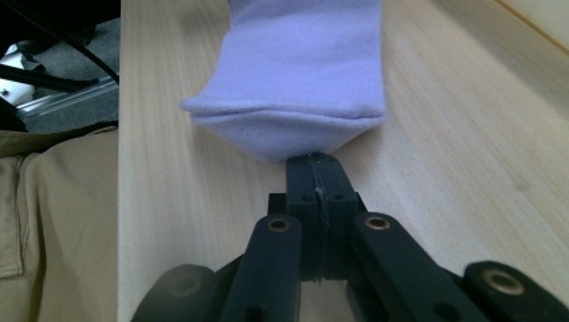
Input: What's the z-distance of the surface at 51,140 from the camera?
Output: 10.8in
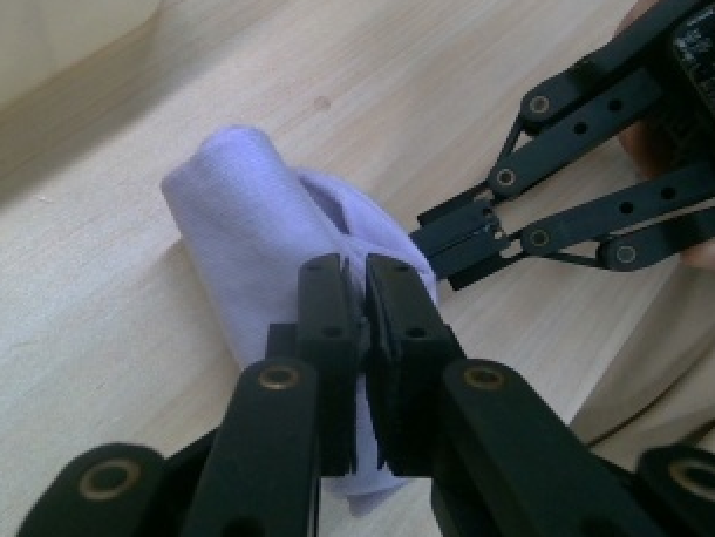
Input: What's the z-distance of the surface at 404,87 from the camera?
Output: 8.1in
